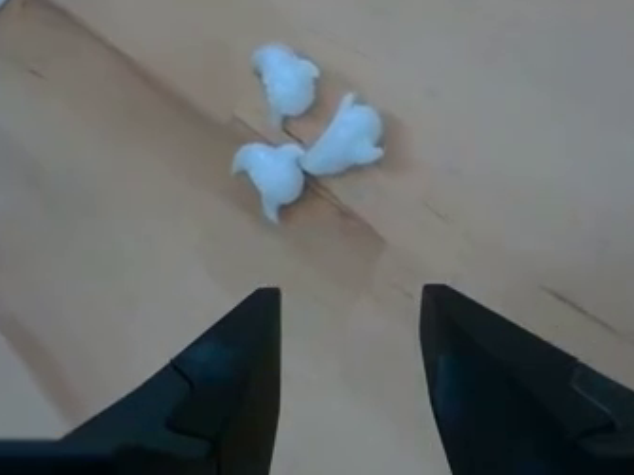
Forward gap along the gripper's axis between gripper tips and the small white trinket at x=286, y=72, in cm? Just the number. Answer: 9.4
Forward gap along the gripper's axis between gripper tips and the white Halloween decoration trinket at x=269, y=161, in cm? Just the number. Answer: 8.5
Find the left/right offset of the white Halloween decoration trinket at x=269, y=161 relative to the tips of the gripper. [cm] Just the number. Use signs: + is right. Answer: -1.9
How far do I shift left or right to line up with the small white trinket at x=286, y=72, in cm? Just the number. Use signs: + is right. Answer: -1.4
